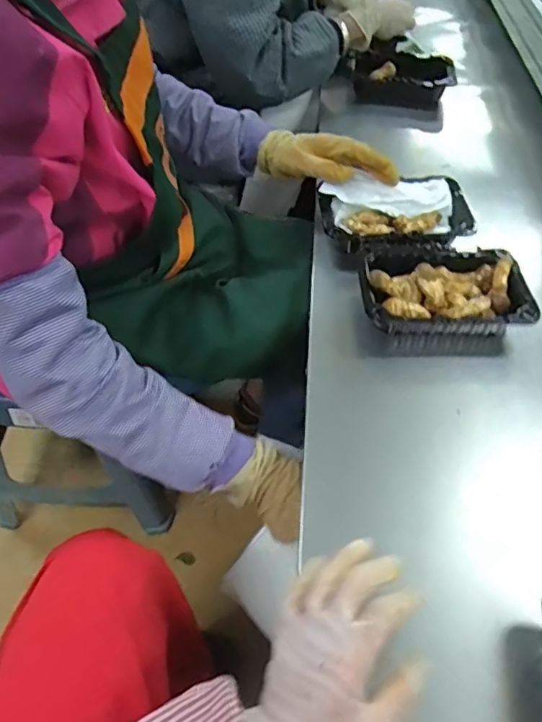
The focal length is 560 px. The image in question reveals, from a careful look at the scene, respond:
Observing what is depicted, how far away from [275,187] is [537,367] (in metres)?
0.611

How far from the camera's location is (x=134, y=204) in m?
0.538

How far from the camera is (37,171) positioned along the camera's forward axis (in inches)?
15.67

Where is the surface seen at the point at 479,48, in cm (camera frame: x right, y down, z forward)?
(42.9, -64.2, 115.5)

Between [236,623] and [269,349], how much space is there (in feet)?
1.566

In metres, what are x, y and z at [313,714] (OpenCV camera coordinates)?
(0.026, 0.218, 0.347)

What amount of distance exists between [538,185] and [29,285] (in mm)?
730

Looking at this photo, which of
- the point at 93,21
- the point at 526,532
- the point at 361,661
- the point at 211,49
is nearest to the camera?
the point at 361,661

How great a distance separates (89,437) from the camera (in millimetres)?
503

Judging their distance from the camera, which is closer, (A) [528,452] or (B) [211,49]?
(A) [528,452]

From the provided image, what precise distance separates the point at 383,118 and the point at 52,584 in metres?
0.836

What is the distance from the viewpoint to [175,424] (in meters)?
0.521

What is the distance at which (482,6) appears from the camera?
44.78 inches

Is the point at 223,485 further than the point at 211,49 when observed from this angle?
No

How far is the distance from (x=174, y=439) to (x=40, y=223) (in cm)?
21.7

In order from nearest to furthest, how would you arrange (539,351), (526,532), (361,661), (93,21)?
(361,661)
(93,21)
(526,532)
(539,351)

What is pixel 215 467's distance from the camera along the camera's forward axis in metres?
0.532

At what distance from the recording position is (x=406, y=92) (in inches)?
35.53

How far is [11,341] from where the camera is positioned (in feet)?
1.481

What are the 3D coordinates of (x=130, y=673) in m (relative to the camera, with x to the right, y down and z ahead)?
(-0.102, 0.226, 0.406)

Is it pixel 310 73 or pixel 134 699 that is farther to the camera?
pixel 310 73

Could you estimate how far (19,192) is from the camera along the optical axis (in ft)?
1.307

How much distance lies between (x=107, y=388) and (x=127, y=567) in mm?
150
